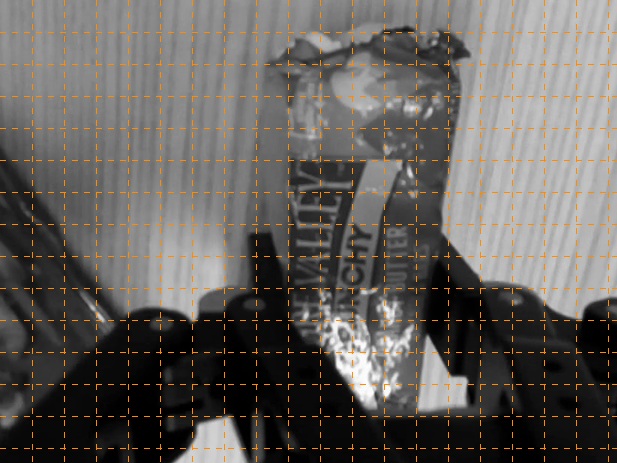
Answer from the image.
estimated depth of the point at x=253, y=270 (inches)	5.8
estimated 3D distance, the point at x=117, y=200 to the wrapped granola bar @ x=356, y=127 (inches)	2.8
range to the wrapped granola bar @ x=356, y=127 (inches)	5.4
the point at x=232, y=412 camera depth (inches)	4.9
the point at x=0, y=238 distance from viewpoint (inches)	5.3
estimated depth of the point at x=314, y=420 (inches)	3.5
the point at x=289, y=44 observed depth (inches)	6.5
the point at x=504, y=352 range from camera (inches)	4.3
